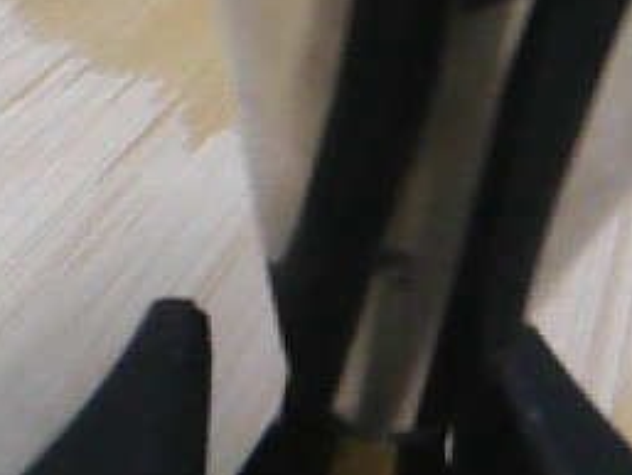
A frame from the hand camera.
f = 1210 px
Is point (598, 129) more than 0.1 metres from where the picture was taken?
no

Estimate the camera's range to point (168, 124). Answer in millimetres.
222 millimetres

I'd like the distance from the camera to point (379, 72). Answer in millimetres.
67 millimetres

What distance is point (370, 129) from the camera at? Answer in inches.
2.8 inches

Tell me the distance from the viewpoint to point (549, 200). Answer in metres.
0.077 metres

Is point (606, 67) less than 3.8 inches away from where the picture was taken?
yes

